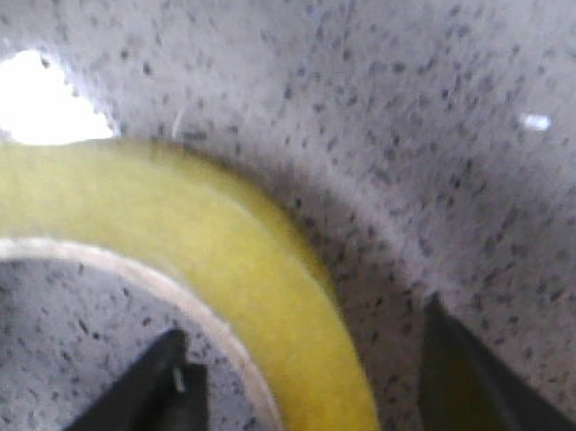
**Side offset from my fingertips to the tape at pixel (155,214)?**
24 mm to the left

